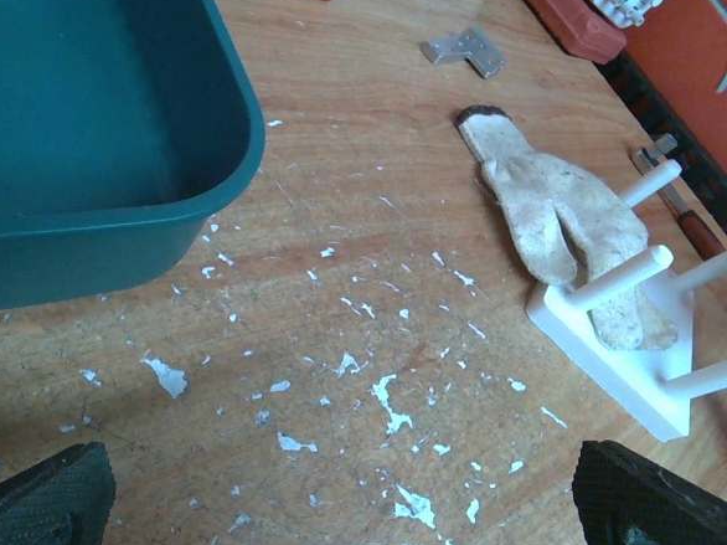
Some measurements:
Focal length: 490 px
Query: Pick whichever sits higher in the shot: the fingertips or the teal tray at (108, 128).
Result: The teal tray at (108, 128).
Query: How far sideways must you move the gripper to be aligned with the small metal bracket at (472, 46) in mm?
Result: Right 112 mm.
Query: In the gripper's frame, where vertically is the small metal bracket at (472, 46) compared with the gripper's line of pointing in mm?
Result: Up 87 mm.
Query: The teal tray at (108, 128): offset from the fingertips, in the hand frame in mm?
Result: Left 103 mm, then up 47 mm, then forward 148 mm.
